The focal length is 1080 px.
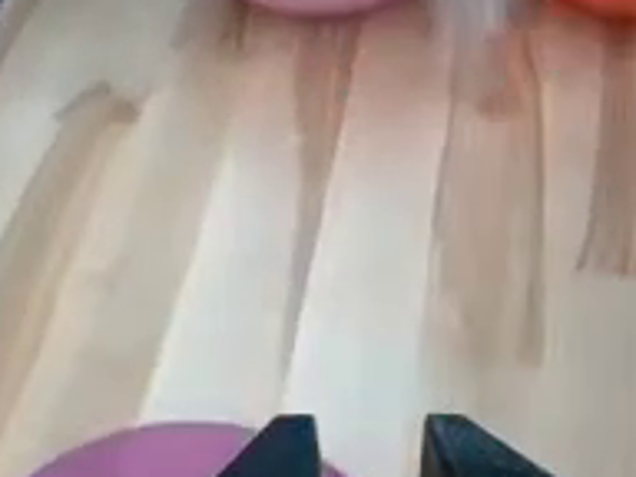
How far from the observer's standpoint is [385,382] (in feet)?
1.210

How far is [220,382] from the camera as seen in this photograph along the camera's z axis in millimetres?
370

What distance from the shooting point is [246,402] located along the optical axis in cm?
36.3

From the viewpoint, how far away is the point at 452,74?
50.3 cm

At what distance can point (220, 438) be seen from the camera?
1.022 feet

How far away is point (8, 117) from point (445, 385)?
240mm

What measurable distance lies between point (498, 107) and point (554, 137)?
3.1 cm

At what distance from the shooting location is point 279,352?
0.380 meters

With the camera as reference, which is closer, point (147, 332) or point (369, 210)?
point (147, 332)

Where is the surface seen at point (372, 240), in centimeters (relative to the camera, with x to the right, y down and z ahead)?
(2.1, 0.1, 42.1)

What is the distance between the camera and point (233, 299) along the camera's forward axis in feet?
1.310

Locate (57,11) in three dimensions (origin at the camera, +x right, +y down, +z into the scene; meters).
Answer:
(-0.133, -0.115, 0.552)

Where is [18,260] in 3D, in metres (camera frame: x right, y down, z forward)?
(-0.117, 0.009, 0.416)

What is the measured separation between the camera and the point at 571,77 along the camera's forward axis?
50.1cm

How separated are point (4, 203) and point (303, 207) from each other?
4.82 inches

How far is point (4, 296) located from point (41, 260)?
0.022 m

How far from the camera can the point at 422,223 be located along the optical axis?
0.429 metres

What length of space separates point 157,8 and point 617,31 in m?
0.228

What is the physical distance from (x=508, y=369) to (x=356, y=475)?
6.9cm
